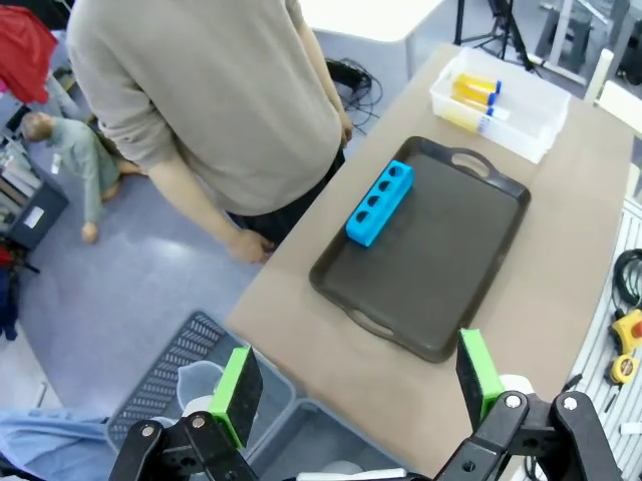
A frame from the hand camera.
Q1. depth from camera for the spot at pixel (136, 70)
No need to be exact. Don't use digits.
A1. forty-four centimetres

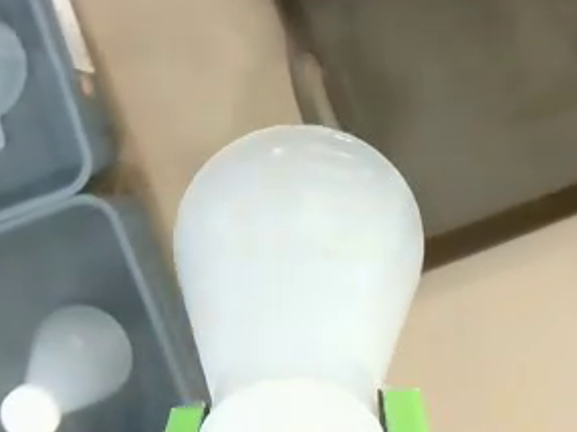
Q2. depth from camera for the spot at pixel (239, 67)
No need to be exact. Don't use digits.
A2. fifty-six centimetres

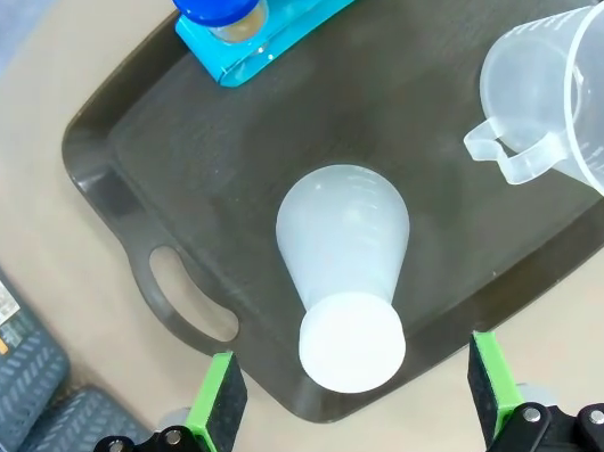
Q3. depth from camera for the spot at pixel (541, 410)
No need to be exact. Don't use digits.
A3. eight centimetres

